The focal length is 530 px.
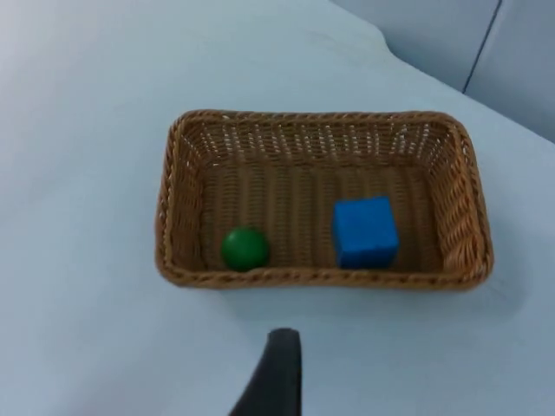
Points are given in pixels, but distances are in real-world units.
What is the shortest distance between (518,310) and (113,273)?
1.268 ft

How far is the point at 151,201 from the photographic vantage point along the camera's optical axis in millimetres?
563

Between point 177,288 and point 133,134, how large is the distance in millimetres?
202

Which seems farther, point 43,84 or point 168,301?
point 43,84

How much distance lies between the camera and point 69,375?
47.2 cm

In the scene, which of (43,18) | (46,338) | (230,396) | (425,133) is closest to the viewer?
(230,396)

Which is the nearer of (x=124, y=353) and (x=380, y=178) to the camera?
(x=124, y=353)

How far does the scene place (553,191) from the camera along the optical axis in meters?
0.559

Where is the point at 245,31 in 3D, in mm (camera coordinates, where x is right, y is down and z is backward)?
(-40, -250, -691)

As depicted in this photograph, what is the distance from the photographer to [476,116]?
612 mm

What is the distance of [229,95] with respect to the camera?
2.085ft

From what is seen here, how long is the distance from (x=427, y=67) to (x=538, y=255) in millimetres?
289

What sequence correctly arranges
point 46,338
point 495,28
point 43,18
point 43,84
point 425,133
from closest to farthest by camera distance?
point 46,338, point 425,133, point 495,28, point 43,84, point 43,18

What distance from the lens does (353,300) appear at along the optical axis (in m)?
0.502

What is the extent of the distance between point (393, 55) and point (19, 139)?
45.6 centimetres

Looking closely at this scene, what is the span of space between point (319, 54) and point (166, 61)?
0.629 ft

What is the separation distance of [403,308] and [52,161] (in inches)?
16.05

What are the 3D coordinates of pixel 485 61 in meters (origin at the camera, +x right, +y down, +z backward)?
(0.242, -0.189, -0.620)

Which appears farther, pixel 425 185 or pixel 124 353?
pixel 425 185

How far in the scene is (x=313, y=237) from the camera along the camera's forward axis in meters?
0.521

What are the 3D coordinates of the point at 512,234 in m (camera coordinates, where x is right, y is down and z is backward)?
(0.237, 0.011, -0.535)

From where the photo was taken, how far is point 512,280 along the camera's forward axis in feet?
1.674

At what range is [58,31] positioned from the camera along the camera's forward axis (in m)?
0.696
